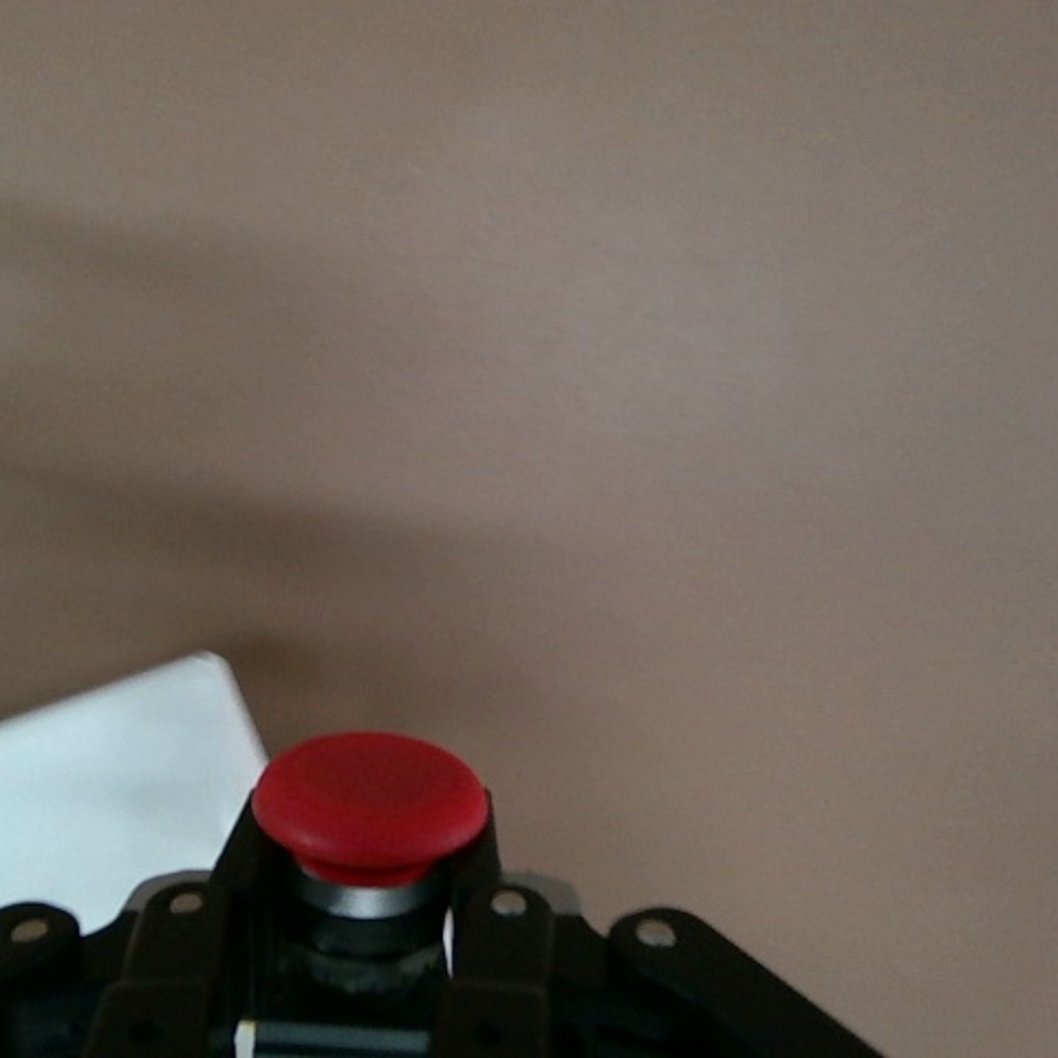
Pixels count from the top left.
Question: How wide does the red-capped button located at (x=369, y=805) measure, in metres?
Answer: Something like 0.037 metres.

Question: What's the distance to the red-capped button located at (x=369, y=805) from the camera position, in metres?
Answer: About 0.136 metres from the camera.

